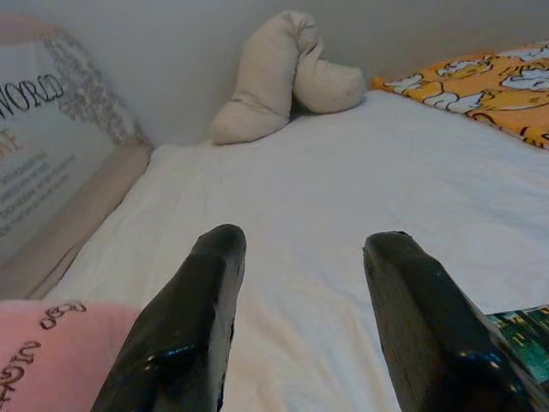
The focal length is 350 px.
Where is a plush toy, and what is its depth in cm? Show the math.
Position in the image: (283, 73)
Opposite edges: (260, 26), (289, 114)
Size in the image = sqrt((289 - 260)^2 + (114 - 26)^2) = 93 px
True size: about 25.5 cm
Depth = focal length * true size / size in the image = 350 * 25.5 / 93 = 96.0 cm
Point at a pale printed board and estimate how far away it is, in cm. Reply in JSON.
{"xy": [51, 171], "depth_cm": 71.7}
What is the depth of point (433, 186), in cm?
52.9
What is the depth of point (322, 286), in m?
0.401
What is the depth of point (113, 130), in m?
1.018
